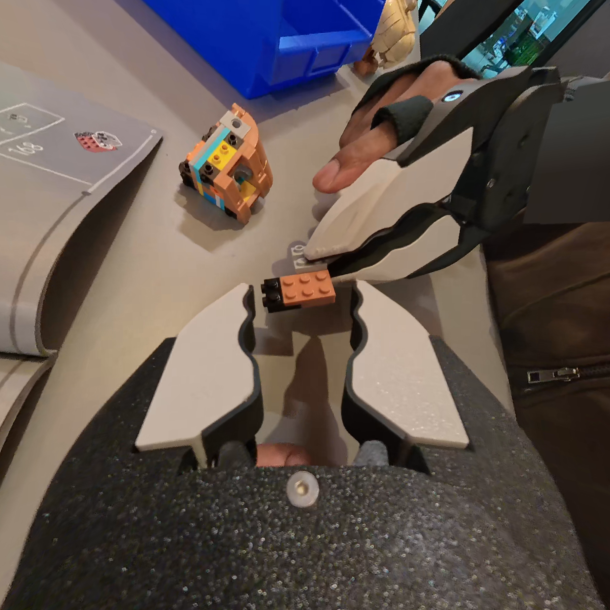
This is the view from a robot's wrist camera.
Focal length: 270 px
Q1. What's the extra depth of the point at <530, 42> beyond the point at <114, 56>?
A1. around 309.1 cm

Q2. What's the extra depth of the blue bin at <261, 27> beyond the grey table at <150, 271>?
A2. around 4.9 cm

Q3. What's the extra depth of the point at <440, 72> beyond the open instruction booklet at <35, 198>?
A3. around 4.3 cm

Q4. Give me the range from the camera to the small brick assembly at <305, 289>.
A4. around 12.7 cm

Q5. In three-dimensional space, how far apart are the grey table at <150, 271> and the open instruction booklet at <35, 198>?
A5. around 5.4 cm

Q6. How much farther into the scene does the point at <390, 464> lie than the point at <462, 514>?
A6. around 2.1 cm

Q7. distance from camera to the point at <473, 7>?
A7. around 78.6 cm

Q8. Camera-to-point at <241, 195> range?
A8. around 17.0 cm

